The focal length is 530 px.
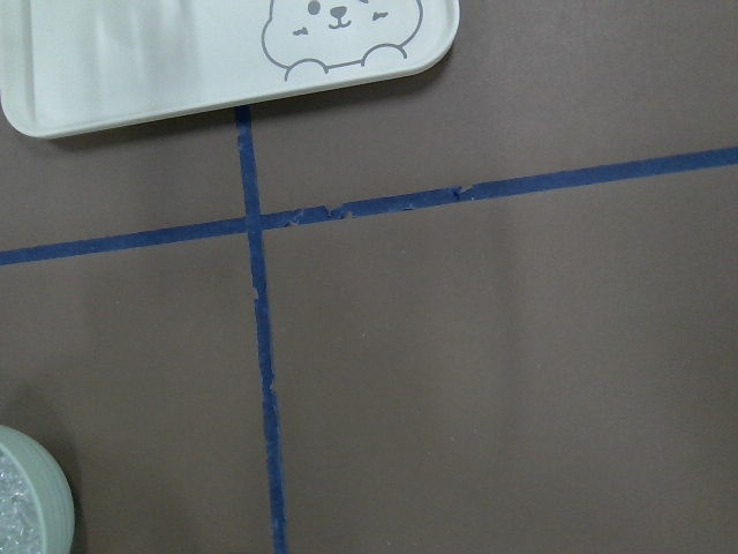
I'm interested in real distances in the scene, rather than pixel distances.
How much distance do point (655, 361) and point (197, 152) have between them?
0.309 metres

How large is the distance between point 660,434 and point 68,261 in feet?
1.269

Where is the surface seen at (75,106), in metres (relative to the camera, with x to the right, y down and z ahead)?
(-0.203, -0.116, 0.366)

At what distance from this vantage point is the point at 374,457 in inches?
12.73

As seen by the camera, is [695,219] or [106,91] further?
[106,91]

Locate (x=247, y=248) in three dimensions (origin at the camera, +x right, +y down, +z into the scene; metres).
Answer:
(-0.079, -0.017, 0.343)

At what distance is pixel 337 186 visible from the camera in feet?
1.102

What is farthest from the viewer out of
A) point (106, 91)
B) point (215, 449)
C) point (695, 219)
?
point (106, 91)

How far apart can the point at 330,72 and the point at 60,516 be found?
31.6 cm

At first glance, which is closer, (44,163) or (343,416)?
(343,416)

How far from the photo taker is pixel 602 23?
316 millimetres

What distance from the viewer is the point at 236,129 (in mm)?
349

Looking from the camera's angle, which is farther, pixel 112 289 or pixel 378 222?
pixel 112 289

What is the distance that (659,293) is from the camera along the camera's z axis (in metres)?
0.303

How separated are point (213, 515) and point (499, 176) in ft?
0.906

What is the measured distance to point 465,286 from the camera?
320mm

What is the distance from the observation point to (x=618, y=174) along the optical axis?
1.017ft

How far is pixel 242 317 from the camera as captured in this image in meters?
0.341

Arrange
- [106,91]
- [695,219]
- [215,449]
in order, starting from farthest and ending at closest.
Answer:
[106,91], [215,449], [695,219]

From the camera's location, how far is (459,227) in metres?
0.323

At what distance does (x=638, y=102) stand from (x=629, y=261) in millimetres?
93

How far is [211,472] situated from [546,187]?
10.70 inches

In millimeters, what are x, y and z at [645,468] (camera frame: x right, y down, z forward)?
(155, 108, 300)
